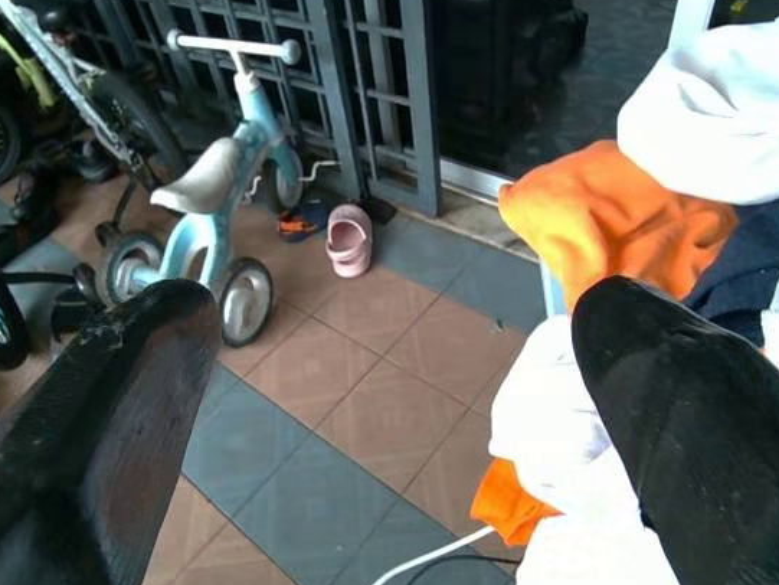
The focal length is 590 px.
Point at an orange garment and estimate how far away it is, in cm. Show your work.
Position in the image: (501, 503)
Edge pixels: (483, 480), (531, 532)
Size in pixels = sqrt((531 - 483)**2 + (532 - 480)**2) = 71 px
Physical size ~ 3.4 cm
Distance from the camera = focal length * physical size / size in pixels = 590 * 3.4 / 71 = 28.3 cm
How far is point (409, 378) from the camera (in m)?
1.04
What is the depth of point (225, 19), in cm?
132.3
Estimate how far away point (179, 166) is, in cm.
129.8
